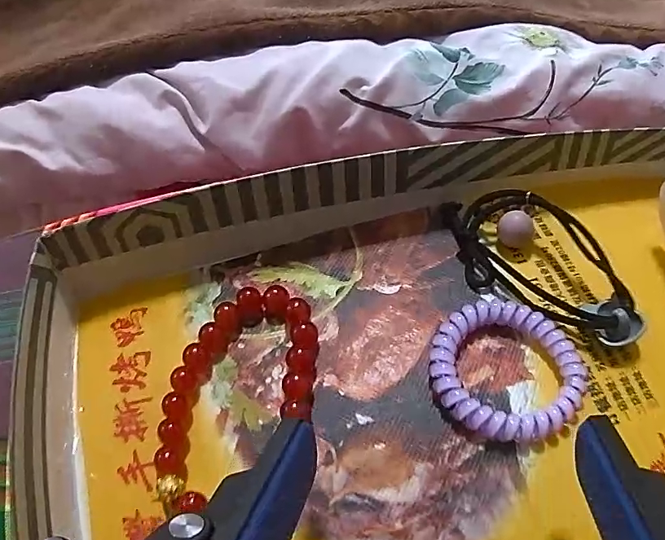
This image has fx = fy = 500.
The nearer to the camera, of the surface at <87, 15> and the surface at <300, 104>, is the surface at <300, 104>.
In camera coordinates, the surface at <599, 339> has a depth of 16 cm.
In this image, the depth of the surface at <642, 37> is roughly 47 cm.
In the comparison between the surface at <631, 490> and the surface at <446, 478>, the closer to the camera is the surface at <631, 490>.
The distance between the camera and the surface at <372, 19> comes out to 43 cm.
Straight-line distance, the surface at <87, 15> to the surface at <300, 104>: 33 cm.
